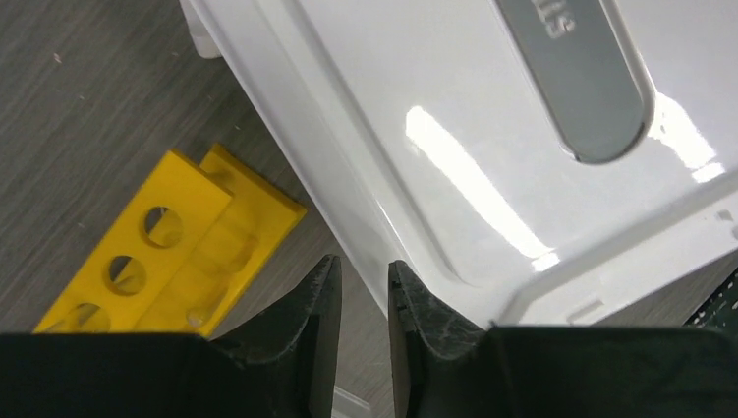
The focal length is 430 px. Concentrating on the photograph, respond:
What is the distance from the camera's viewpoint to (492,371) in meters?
0.04

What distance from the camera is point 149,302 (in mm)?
216

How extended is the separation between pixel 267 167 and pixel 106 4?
0.484 feet

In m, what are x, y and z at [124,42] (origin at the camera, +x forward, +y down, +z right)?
(0.282, -0.111, -0.163)

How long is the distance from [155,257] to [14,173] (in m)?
0.16

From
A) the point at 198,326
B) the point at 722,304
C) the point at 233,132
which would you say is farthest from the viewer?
the point at 722,304

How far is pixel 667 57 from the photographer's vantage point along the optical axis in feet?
0.77

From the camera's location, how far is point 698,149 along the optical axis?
23.9cm

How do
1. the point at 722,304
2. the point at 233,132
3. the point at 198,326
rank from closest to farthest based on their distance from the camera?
the point at 198,326 → the point at 233,132 → the point at 722,304

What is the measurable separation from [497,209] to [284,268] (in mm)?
159

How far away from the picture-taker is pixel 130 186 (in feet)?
0.97

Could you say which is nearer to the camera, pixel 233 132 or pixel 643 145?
pixel 643 145

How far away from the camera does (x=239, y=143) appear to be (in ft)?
0.98

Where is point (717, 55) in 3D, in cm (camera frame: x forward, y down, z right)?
(23.5, -8.5, 19.4)

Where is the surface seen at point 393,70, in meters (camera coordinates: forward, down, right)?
(0.228, -0.074, 0.013)

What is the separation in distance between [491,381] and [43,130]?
0.34 meters

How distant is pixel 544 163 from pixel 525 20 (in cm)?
8.0

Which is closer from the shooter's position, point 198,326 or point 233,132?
point 198,326

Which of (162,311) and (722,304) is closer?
(162,311)

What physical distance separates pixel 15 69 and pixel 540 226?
1.146 feet

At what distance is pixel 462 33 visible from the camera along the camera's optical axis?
0.23 m

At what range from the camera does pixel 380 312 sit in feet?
1.07

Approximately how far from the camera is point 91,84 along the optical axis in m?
0.28
